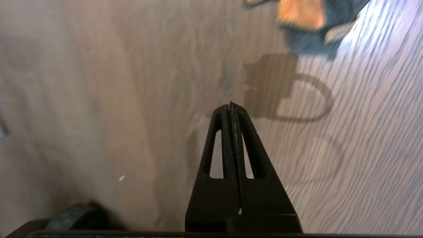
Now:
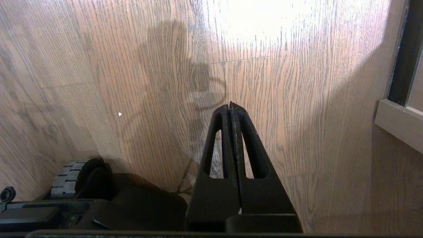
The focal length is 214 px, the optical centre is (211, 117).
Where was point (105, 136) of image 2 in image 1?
[106, 190]
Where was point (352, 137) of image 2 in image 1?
out of view
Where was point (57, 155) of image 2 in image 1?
[63, 189]
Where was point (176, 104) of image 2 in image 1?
[180, 188]
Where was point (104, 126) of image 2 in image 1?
[105, 182]
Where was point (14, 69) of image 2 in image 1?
[27, 109]
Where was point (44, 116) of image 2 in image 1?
[52, 155]
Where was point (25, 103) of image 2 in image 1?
[36, 140]
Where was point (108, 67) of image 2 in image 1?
[112, 133]
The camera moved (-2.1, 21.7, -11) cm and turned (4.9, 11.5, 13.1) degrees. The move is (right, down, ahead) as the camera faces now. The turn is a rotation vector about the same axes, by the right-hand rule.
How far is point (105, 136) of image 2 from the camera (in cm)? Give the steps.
Match in image 1: (106, 190)
Lens distortion: small
Without the rotation = (106, 190) rotated by (-4.9, -11.5, -13.1) degrees = (67, 253)
Shift in y = 253 - 136 = 117 px
Pixels from centre = 253 - 117 = 136 px
Depth = (focal length × move down - pixels from centre × move ahead) / shift = (214 × 21.7 - 136 × (-11)) / 117 = (4643.8 - (-1496)) / 117 = 6139.8 / 117 = 52.5 cm
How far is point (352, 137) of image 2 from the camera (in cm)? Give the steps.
Match in image 1: out of view, so can't triangulate
Depth by eye ≈ 51.6 cm
